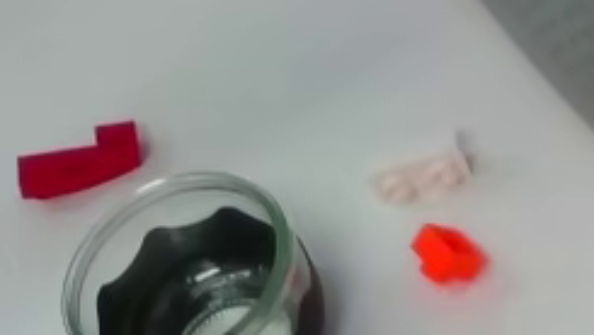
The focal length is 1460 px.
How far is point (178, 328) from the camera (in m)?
0.48
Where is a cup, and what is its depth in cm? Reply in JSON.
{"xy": [190, 290], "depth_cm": 48.3}
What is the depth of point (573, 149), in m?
0.47
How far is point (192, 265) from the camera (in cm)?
48.1
